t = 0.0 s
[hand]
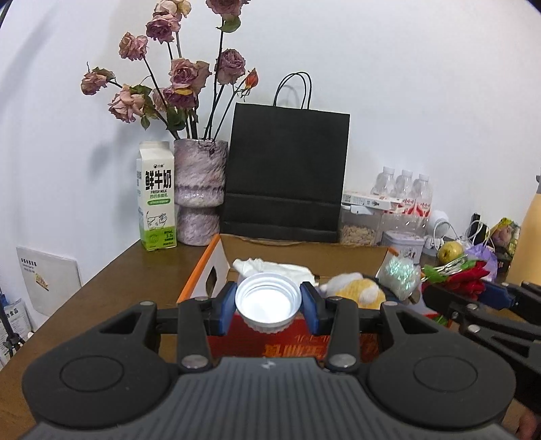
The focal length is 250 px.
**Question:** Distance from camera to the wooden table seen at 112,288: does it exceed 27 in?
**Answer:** no

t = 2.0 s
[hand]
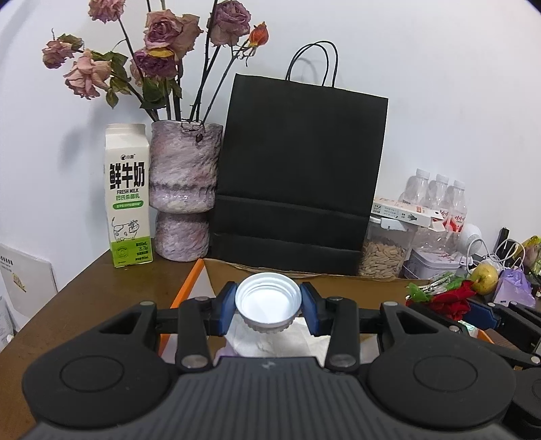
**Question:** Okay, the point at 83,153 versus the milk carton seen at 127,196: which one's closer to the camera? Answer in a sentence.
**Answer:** In this photo, of the point at 83,153 and the milk carton seen at 127,196, the one closer to the camera is the milk carton seen at 127,196.

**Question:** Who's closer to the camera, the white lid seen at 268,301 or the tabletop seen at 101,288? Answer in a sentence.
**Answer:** Of the white lid seen at 268,301 and the tabletop seen at 101,288, the lower depth value goes to the white lid.

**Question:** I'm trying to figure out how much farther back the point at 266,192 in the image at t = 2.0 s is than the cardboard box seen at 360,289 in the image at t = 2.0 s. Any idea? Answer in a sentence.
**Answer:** The point at 266,192 in the image at t = 2.0 s is farther from the camera than the cardboard box seen at 360,289 in the image at t = 2.0 s by 3 in.

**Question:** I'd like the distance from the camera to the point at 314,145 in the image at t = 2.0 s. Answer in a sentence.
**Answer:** The distance between the lens and the point at 314,145 in the image at t = 2.0 s is 15 in.

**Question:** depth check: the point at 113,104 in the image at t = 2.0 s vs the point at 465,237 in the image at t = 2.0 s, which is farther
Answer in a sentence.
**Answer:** Between the point at 465,237 in the image at t = 2.0 s and the point at 113,104 in the image at t = 2.0 s, the one that lies farther from the camera is the point at 465,237 in the image at t = 2.0 s.

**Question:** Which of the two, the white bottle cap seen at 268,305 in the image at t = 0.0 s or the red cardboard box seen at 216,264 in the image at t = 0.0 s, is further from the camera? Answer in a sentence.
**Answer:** From the camera's viewpoint, the farther of the white bottle cap seen at 268,305 in the image at t = 0.0 s and the red cardboard box seen at 216,264 in the image at t = 0.0 s is the red cardboard box.

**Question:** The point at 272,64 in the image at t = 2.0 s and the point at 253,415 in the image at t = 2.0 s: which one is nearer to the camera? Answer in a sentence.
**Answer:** From the camera's viewpoint, the closer of the point at 272,64 in the image at t = 2.0 s and the point at 253,415 in the image at t = 2.0 s is the point at 253,415 in the image at t = 2.0 s.

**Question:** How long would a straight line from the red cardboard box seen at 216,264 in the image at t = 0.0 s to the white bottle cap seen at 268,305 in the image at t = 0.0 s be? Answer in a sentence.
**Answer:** Between the red cardboard box seen at 216,264 in the image at t = 0.0 s and the white bottle cap seen at 268,305 in the image at t = 0.0 s, the distance is 11 in.

